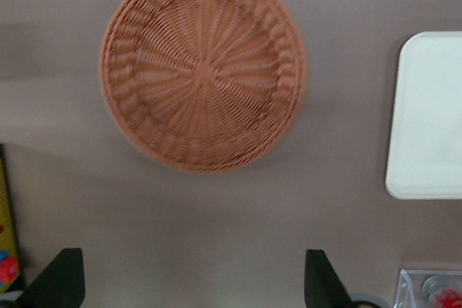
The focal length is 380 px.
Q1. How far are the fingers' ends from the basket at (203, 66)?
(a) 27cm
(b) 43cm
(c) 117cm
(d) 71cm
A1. (b) 43cm

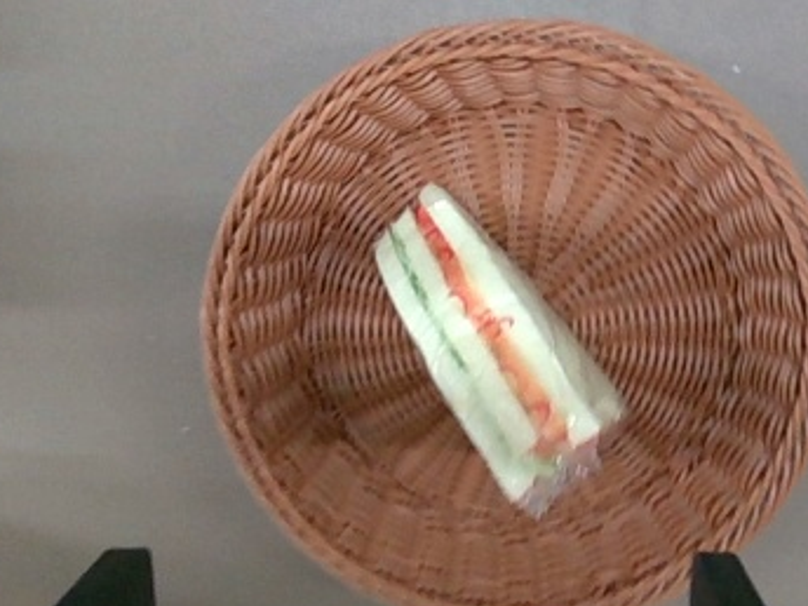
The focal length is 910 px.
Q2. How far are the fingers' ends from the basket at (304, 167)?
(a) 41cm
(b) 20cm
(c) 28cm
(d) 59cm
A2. (c) 28cm

